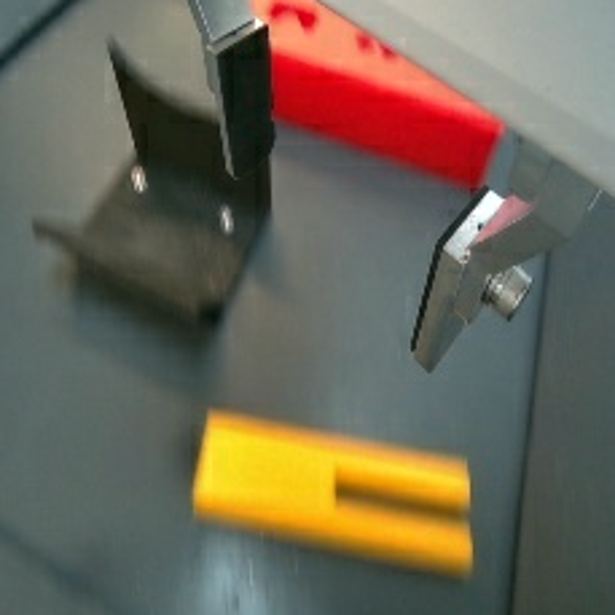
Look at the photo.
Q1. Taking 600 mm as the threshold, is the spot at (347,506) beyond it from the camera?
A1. No

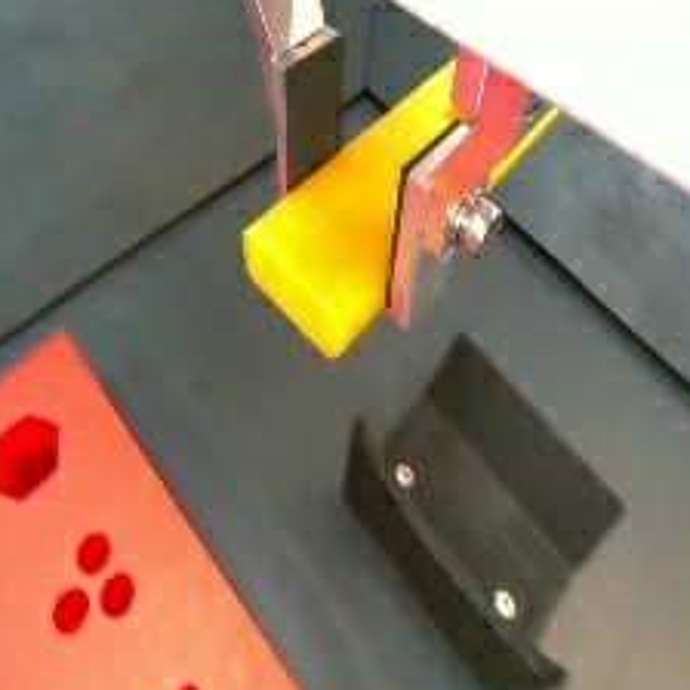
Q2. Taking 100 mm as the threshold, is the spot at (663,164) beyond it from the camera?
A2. No

